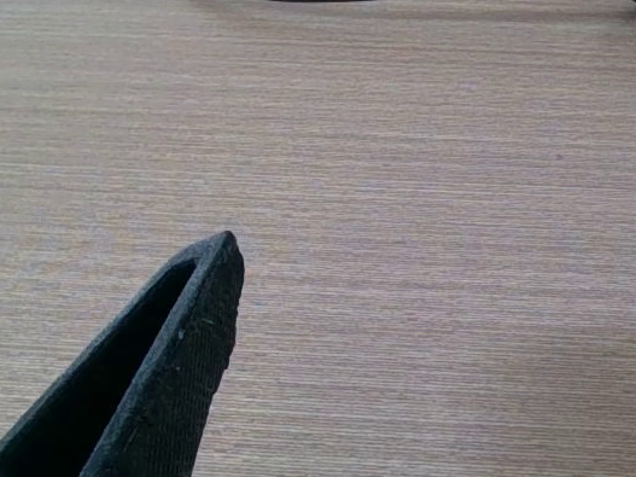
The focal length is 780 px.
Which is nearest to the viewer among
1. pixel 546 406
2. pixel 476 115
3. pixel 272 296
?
pixel 546 406

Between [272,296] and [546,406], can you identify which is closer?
[546,406]

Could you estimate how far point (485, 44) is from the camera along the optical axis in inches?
8.57

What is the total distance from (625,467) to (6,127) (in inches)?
6.73

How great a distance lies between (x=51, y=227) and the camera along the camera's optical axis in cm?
18.8

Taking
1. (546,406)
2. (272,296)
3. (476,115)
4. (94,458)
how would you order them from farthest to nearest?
(476,115), (272,296), (546,406), (94,458)

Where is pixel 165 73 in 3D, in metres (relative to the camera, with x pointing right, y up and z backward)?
(-0.039, 0.044, -0.225)

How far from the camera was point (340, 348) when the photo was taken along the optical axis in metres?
0.153

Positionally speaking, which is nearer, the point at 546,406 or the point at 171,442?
the point at 171,442

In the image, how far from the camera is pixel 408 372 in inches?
5.74

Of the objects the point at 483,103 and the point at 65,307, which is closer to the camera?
the point at 65,307

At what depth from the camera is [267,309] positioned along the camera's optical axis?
6.37 inches

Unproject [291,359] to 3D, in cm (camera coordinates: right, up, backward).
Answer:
(-0.5, -2.3, -15.3)

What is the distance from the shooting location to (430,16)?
230 mm

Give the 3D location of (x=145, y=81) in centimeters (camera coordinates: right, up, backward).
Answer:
(-4.4, 4.1, -22.3)

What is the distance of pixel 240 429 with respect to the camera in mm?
144

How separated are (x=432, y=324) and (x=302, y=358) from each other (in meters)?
0.026

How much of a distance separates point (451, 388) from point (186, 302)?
0.062m

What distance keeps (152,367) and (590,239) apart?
0.105 meters

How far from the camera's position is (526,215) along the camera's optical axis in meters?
0.170

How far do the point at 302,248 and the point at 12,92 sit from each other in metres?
0.102

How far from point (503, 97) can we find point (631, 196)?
0.047 metres

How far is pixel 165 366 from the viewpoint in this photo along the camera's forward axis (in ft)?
0.299
